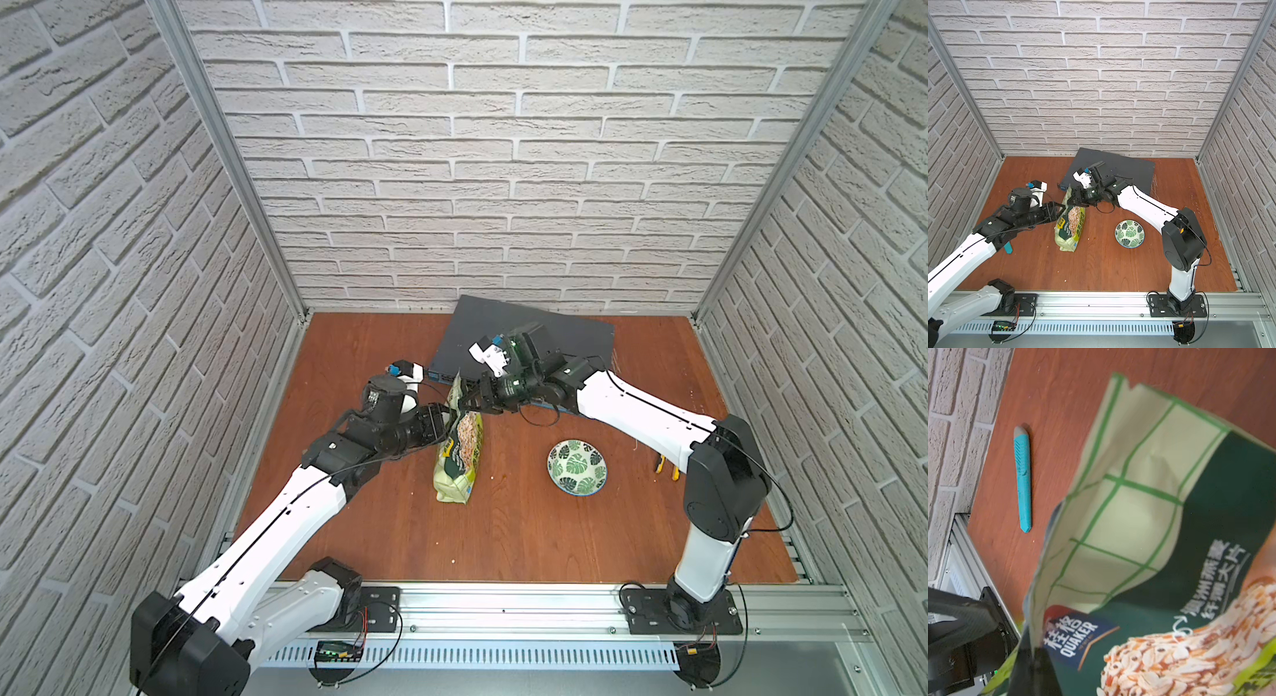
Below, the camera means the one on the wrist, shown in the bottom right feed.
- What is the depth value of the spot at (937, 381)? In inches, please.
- 17.1 in
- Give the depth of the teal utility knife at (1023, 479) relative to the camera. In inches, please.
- 16.1 in
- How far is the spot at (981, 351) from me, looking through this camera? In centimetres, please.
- 46.2 cm
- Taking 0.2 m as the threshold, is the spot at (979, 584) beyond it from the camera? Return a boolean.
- True
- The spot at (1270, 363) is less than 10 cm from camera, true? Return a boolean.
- False
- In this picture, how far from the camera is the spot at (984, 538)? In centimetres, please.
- 52.2 cm
